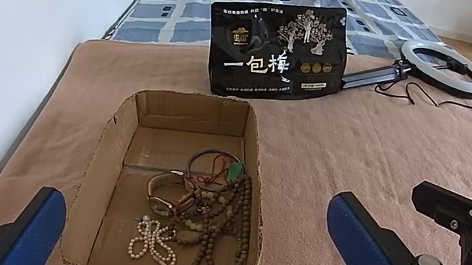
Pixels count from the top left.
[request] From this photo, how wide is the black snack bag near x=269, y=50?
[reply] 6.2 inches
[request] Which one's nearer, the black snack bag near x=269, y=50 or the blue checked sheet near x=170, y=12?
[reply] The black snack bag
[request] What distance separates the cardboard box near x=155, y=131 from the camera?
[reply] 18.0 inches
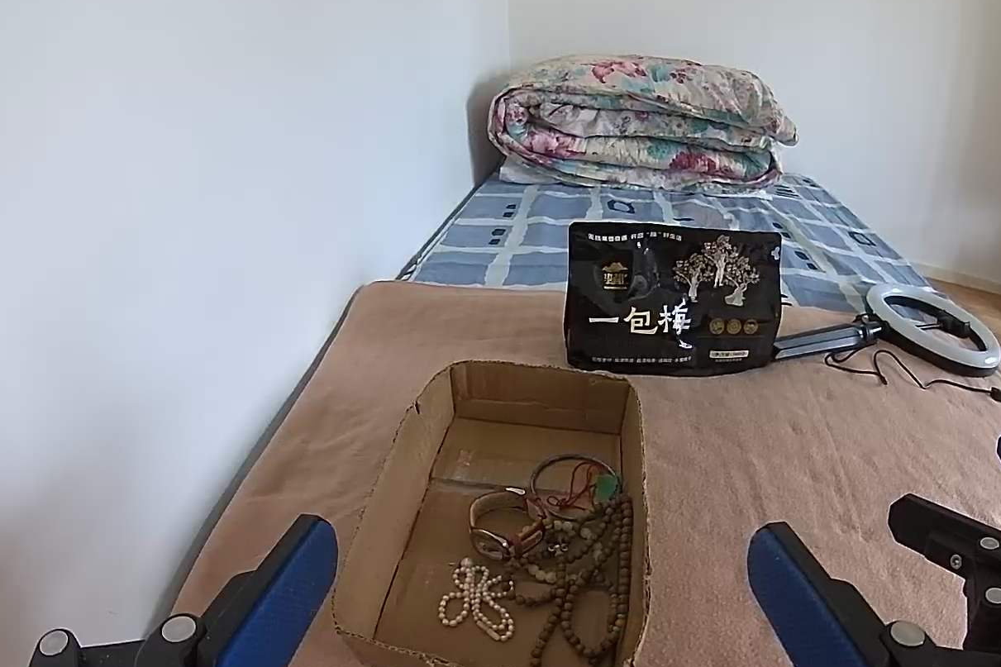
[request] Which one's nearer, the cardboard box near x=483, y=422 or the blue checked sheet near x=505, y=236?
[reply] The cardboard box
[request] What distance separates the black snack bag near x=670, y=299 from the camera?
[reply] 20.1 inches
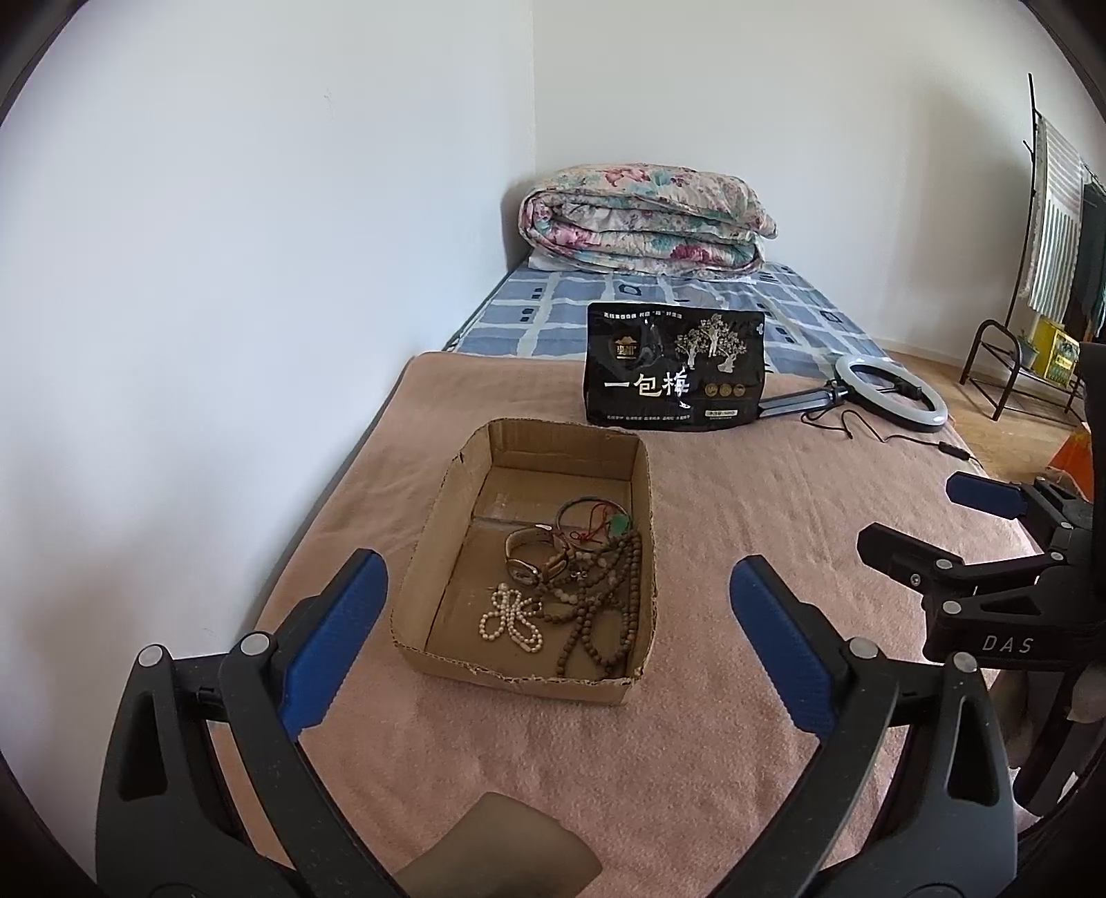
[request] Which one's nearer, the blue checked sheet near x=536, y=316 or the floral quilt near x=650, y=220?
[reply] The blue checked sheet
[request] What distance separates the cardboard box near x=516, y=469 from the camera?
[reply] 18.2 inches
